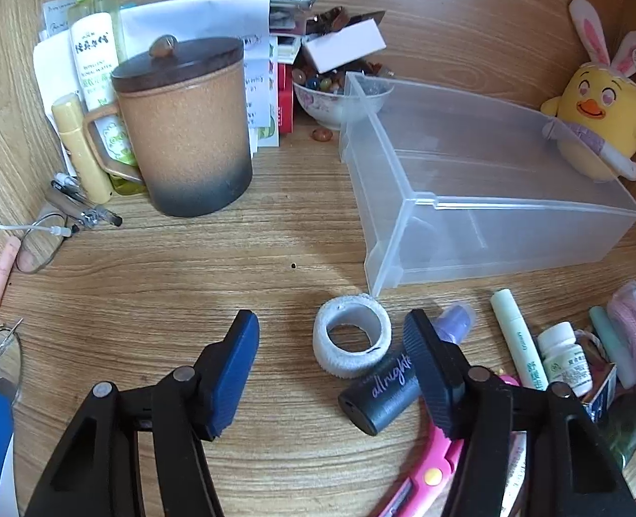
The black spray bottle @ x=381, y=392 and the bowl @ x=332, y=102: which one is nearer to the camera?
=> The black spray bottle.
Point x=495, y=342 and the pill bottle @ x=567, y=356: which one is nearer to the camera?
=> The pill bottle @ x=567, y=356.
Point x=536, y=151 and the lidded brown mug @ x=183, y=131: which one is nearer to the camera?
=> The lidded brown mug @ x=183, y=131.
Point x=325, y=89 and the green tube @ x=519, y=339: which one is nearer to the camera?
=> The green tube @ x=519, y=339.
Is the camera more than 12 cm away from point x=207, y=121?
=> Yes.
